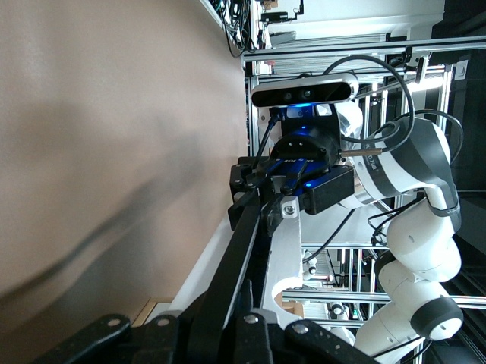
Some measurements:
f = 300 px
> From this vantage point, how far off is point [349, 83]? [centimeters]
Close to 26.3 cm.
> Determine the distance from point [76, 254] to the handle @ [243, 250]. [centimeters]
Approximately 19.3 cm.
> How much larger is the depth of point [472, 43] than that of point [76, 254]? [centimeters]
Roughly 91.5 cm farther from the camera.
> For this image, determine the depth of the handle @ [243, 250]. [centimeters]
15.5 cm.
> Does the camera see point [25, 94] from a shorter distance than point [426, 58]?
yes
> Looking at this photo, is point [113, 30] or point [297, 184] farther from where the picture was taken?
Point [113, 30].
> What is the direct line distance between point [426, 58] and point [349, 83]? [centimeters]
Somewhere around 118.5 cm.
